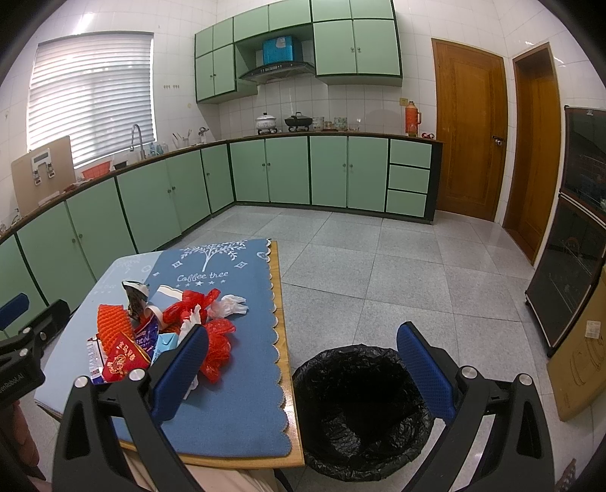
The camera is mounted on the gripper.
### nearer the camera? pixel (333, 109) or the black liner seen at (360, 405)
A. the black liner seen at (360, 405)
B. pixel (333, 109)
A

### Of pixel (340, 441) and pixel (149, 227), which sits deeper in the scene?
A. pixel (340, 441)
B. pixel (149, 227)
B

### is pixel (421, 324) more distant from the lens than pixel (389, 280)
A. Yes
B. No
B

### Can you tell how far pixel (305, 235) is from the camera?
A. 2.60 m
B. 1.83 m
B

